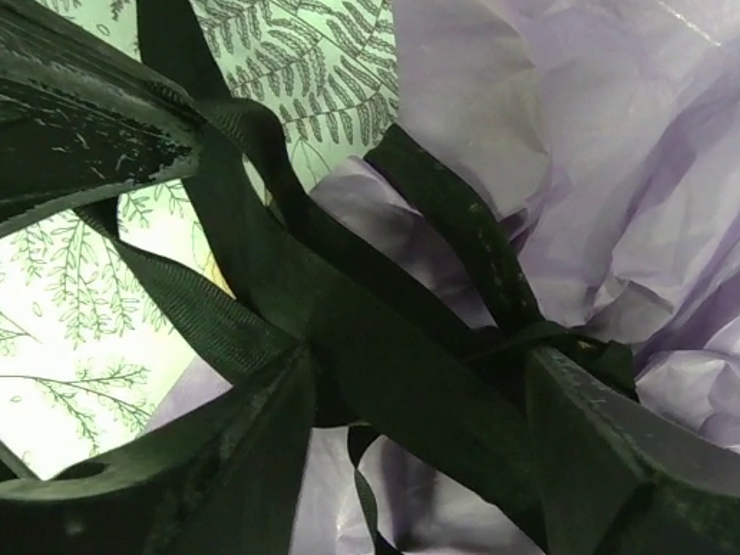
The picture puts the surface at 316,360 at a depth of 14 centimetres.
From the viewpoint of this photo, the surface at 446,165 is 14 centimetres away.
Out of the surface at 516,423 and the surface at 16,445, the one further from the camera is the surface at 16,445.
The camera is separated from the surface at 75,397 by 23 centimetres.
